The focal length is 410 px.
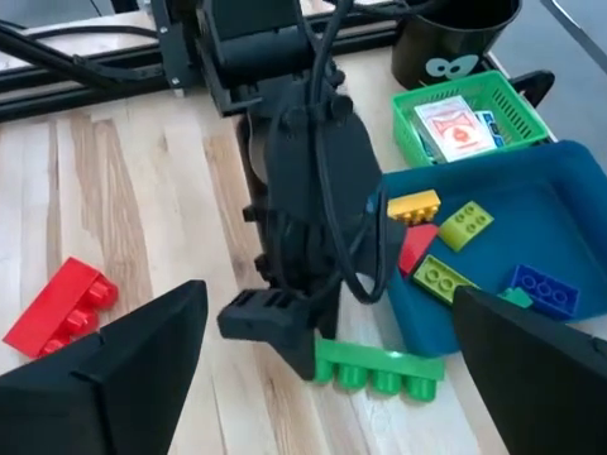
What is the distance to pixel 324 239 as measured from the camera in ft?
0.967

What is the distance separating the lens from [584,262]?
45.8 centimetres

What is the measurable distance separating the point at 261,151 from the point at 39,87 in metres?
0.475

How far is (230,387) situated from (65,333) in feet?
0.547

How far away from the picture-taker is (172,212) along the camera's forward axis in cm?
47.3

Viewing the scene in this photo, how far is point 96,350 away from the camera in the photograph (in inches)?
2.60

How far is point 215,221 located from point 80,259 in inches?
5.98

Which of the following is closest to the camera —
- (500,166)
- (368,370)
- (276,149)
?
(276,149)

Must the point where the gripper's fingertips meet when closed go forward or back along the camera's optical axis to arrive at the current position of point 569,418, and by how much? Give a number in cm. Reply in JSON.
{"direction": "back", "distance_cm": 4.1}

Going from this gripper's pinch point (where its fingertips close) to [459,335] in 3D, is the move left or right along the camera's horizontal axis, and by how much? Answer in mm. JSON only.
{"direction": "right", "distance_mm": 32}

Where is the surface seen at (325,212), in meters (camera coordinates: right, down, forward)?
(0.012, -0.008, 0.223)

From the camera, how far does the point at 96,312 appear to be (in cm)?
40.8

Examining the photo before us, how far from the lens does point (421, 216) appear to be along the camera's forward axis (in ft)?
1.492

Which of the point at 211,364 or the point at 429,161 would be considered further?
the point at 429,161

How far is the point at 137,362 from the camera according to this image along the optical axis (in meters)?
0.068

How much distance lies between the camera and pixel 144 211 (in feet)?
1.546

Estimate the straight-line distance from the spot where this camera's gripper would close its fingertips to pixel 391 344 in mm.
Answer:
328

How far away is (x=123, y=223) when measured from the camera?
464mm

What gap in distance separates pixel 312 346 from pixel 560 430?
0.254 metres

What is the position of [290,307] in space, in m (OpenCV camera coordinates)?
(-0.009, 0.051, 0.261)

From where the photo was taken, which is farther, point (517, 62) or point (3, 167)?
point (517, 62)

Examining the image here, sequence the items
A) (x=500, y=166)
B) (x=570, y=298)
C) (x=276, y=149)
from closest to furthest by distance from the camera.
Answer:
(x=276, y=149)
(x=570, y=298)
(x=500, y=166)

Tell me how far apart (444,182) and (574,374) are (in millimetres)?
425

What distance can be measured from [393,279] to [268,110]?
217 millimetres

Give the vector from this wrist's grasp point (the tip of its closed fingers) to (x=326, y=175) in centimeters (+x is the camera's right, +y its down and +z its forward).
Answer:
(0.5, -4.7, 10.8)

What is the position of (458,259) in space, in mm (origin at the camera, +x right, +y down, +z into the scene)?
(170, 35, 455)
